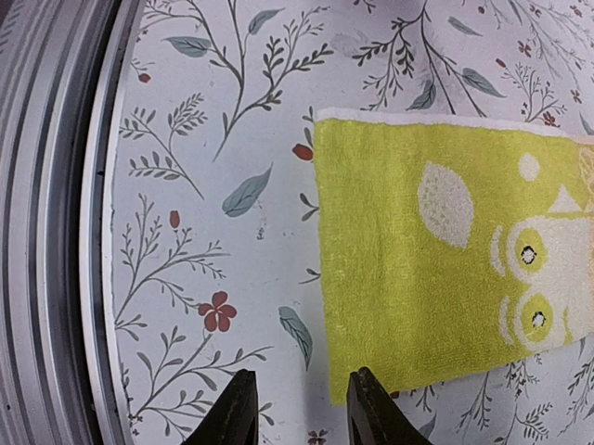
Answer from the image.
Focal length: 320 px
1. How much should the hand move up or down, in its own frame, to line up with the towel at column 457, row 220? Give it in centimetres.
up by 3.0
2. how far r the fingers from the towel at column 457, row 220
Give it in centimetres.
9.7
